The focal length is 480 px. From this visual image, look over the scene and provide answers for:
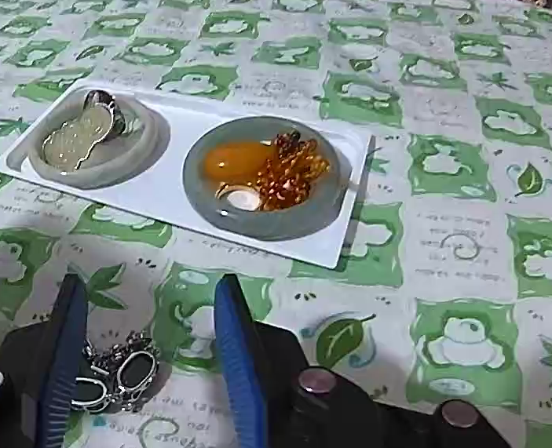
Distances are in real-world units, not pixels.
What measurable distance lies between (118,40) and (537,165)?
11.38 inches

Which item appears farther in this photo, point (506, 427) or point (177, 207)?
point (177, 207)

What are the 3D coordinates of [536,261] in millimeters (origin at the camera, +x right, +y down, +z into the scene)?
(114, 19, 188)

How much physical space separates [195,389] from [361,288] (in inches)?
2.82

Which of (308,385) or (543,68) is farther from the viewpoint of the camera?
(543,68)

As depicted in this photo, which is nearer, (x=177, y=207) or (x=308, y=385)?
(x=308, y=385)

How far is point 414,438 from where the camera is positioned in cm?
7.4

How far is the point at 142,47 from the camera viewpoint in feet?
1.020

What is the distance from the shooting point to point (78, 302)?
10.3cm

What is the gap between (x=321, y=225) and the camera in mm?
196

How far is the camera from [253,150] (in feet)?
0.711

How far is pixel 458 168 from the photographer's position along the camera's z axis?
0.225 metres

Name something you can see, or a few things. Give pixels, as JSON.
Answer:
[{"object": "black-stone silver bracelet", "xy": [124, 372]}]

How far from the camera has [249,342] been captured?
95mm

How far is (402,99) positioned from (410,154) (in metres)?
0.048

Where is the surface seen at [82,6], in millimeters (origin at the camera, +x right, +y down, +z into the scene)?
(-165, -193, 372)

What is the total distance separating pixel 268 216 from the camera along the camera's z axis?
0.634 ft

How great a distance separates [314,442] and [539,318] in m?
0.140
